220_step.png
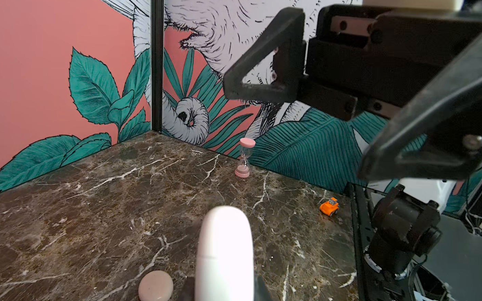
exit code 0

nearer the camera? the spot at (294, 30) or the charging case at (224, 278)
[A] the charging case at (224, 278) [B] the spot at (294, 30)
[A]

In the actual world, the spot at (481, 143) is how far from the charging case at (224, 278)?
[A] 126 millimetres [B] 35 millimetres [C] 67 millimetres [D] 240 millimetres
[A]

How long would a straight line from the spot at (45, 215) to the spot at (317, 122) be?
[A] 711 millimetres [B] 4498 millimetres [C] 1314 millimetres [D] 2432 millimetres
[A]

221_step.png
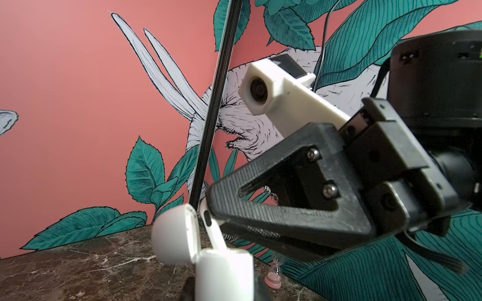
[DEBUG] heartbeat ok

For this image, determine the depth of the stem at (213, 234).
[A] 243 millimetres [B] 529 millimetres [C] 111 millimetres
[C]

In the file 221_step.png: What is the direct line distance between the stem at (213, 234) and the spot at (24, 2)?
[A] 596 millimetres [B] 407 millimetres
[A]

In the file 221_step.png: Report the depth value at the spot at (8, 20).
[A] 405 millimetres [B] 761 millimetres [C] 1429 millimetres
[A]

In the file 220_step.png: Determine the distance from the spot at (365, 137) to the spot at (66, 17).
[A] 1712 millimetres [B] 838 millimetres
[B]

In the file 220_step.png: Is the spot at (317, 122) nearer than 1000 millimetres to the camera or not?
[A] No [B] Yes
[B]

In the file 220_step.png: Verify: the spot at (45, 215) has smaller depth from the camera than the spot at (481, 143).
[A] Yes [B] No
[B]

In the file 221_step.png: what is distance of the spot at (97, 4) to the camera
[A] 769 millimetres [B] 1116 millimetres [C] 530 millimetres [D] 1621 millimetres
[C]

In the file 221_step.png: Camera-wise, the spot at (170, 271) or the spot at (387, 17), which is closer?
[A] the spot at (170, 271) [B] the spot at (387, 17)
[A]

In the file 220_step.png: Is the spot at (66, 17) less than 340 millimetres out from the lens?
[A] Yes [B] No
[B]

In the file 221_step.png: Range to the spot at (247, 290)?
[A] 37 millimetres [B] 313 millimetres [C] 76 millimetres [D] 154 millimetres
[C]

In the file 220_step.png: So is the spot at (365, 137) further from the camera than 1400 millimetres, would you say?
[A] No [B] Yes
[A]

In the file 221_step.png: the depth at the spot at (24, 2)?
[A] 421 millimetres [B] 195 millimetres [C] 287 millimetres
[A]

